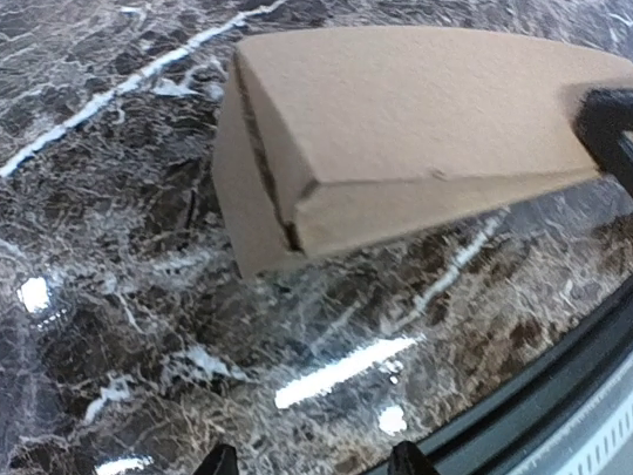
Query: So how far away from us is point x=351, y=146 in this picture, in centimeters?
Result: roughly 7.8 cm
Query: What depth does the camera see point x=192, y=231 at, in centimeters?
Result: roughly 16.5 cm
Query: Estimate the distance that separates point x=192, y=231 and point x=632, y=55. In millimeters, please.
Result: roughly 453 mm
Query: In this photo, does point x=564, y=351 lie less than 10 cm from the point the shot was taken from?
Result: no
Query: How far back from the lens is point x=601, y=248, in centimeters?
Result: roughly 23.9 cm
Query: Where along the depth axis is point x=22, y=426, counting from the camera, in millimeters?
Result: roughly 130 mm
